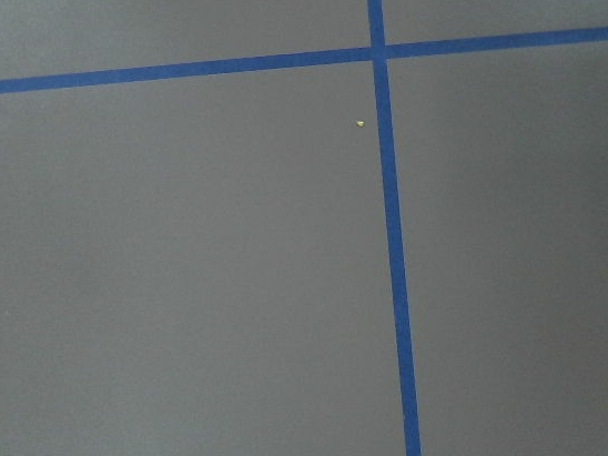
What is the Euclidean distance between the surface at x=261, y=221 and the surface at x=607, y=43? 27 cm
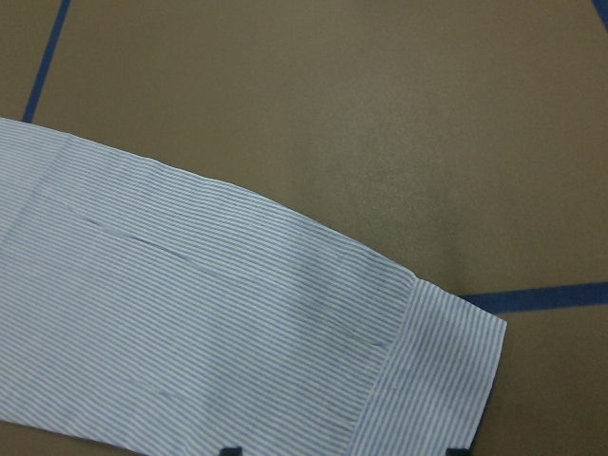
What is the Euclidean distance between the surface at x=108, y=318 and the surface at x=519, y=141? 24 cm
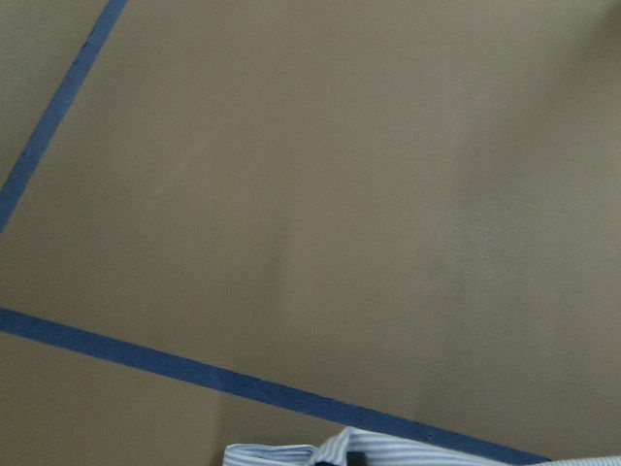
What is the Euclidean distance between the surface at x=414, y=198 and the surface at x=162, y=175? 14 cm
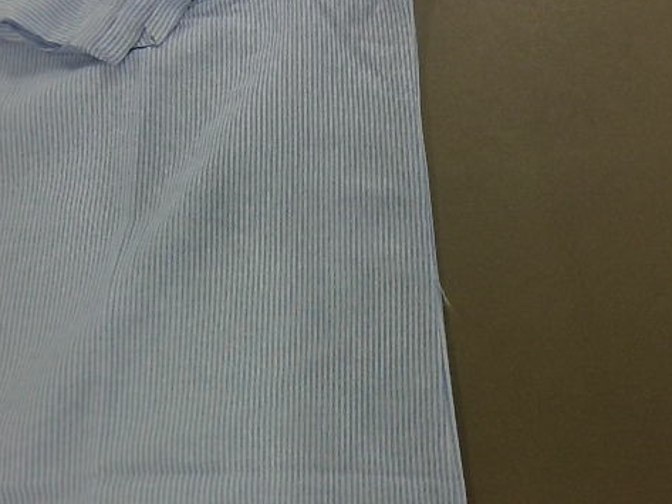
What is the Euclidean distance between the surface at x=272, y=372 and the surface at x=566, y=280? 14 cm
